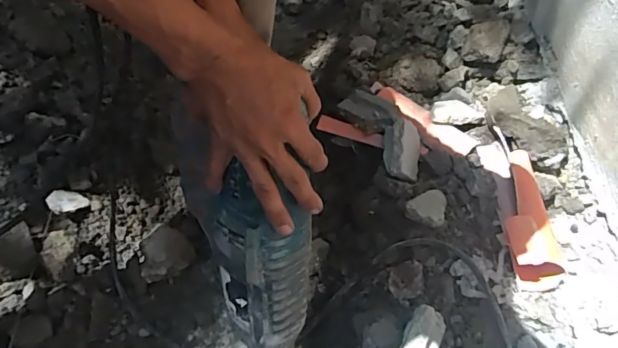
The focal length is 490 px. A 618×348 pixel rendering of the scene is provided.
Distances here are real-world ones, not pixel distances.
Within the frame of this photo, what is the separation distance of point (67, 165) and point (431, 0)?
741 mm

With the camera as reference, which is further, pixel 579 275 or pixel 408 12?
pixel 408 12

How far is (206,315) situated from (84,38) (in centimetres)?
51.7

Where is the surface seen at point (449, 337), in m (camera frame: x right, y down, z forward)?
(0.172, 0.198, 0.576)

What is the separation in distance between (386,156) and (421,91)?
6.58 inches

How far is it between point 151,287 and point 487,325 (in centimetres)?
47.9

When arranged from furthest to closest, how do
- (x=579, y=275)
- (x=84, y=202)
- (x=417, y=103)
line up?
(x=417, y=103) → (x=84, y=202) → (x=579, y=275)

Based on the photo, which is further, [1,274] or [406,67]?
[406,67]

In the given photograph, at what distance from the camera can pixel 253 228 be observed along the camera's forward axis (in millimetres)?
428

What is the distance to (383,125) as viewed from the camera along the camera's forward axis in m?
0.780

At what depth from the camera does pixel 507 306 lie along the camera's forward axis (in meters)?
0.577

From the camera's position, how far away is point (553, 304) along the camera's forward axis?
1.901 feet

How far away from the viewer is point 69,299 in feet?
2.186

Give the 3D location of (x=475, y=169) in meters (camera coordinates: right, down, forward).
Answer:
(0.249, -0.007, 0.711)

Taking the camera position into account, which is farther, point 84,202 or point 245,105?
point 84,202

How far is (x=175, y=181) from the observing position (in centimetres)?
87.2

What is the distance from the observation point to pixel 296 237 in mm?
446

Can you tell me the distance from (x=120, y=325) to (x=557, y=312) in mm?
578

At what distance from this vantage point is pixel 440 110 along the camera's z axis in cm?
77.4

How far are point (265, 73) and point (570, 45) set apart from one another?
1.878 ft

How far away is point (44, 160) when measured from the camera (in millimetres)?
782

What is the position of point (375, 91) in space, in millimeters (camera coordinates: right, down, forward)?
(116, -142, 845)

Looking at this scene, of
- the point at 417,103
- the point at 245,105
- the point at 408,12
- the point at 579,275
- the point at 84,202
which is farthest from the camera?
the point at 408,12
